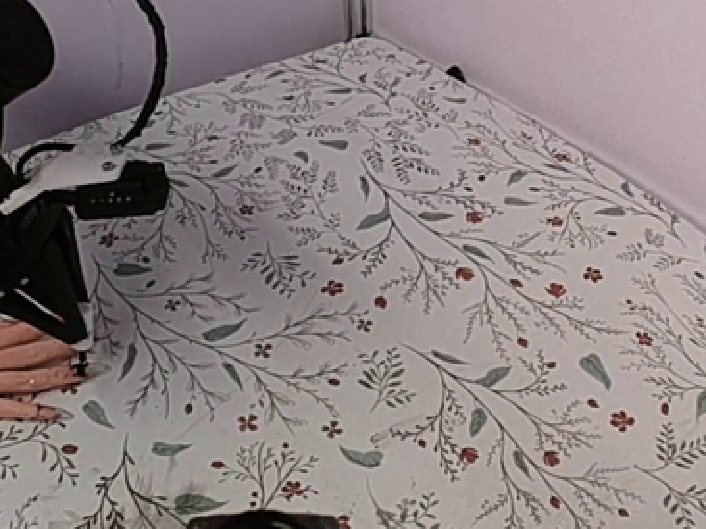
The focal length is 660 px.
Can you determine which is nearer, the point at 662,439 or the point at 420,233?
the point at 662,439

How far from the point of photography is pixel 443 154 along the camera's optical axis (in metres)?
0.65

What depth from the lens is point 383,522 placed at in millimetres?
360

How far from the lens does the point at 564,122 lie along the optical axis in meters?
0.68

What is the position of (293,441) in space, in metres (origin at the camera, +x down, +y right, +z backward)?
(0.111, -0.036, -0.401)

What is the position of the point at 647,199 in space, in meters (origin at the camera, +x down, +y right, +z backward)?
(-0.060, 0.285, -0.590)

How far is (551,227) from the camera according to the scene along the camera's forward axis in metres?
0.56

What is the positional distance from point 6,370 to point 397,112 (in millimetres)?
482

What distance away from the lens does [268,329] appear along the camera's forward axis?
47.2 cm

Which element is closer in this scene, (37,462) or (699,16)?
(37,462)

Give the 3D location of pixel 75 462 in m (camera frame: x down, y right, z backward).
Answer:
(0.129, -0.174, -0.382)

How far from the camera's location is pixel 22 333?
43.1 cm

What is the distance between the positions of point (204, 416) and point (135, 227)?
22.1 cm

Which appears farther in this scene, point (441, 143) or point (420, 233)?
point (441, 143)

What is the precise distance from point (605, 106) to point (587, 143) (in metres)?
0.05

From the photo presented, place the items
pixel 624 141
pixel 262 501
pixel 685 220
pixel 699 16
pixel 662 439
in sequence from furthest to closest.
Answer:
1. pixel 624 141
2. pixel 685 220
3. pixel 699 16
4. pixel 662 439
5. pixel 262 501

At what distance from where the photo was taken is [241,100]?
737 millimetres

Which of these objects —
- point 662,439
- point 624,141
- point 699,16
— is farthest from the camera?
point 624,141

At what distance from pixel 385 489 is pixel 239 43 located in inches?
25.55

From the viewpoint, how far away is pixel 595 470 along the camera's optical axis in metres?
0.38

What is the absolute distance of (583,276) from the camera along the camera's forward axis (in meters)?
0.51

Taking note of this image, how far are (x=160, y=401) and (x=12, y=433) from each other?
4.22 inches

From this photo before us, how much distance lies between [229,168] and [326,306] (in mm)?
214
